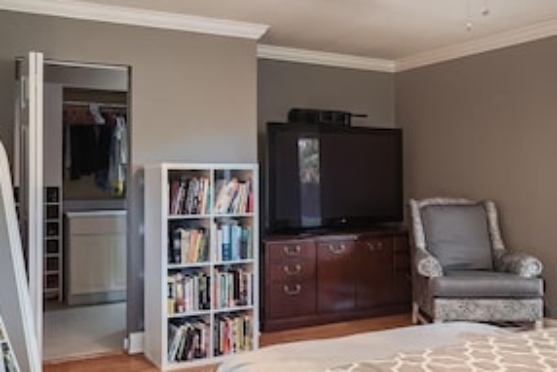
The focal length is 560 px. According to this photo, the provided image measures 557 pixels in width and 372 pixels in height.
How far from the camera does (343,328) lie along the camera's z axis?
468cm

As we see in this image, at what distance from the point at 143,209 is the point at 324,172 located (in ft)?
5.45

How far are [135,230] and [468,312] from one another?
8.16 feet

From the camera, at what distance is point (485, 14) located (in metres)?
4.13

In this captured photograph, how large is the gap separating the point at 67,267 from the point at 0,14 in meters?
2.69

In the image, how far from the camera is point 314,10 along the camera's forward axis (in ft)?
12.8

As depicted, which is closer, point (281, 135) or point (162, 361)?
point (162, 361)

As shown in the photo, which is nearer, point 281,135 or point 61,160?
point 281,135

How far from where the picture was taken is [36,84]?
120 inches

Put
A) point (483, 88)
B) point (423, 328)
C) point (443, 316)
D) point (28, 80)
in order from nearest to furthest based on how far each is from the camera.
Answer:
point (423, 328), point (28, 80), point (443, 316), point (483, 88)

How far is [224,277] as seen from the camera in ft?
12.7

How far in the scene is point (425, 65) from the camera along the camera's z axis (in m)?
5.44

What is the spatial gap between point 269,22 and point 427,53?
1831 millimetres

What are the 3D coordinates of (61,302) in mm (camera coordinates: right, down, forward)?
(-2133, 1140, 5411)

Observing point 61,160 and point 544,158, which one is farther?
point 61,160

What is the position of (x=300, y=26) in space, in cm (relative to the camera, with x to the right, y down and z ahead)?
(16, -122, 433)

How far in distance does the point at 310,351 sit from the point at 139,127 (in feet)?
7.47

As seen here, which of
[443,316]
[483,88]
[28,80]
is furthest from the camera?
[483,88]

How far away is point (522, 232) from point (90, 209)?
4.06 meters

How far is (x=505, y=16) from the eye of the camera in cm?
418

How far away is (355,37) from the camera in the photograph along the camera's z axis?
4.73 metres

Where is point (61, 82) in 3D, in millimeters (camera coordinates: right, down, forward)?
(-1975, -934, 4985)

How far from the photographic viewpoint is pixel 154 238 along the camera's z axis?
3.68 metres
